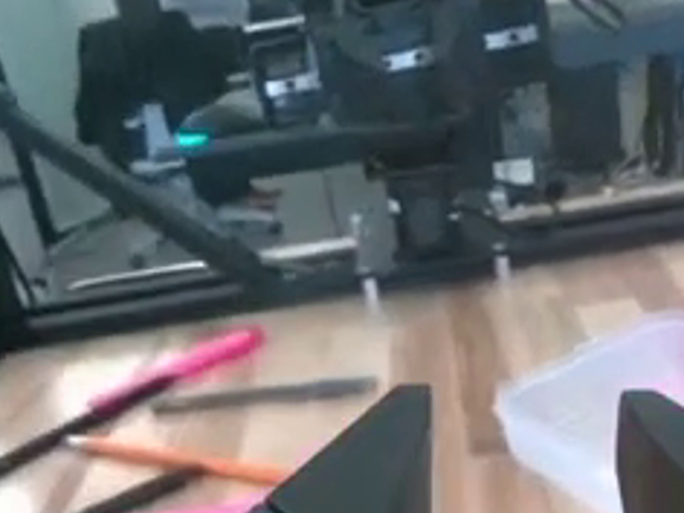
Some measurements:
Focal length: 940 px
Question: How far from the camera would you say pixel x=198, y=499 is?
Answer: 50.5 cm

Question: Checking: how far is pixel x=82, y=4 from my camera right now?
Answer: 384.2 cm

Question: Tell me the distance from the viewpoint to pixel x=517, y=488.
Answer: 45.0 cm

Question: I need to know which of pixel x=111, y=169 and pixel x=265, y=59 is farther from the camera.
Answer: pixel x=111, y=169

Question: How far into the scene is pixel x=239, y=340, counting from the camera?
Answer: 69.2 cm

